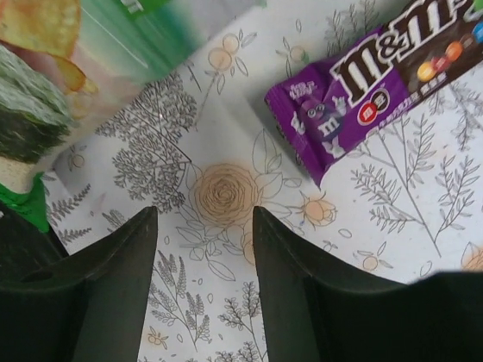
Q: Scanning the photo from its right edge to its left, does the centre come before or after the chips bag at (x=45, y=46)?
[A] after [B] before
A: B
Q: Would the chips bag at (x=45, y=46) get closer to the centre if the camera's view shifted left?
[A] no [B] yes
A: B
Q: Do you agree or disagree: the gripper isn't to the left of the stray packet at (x=348, y=96) in the wrist camera image.
[A] agree [B] disagree
A: B
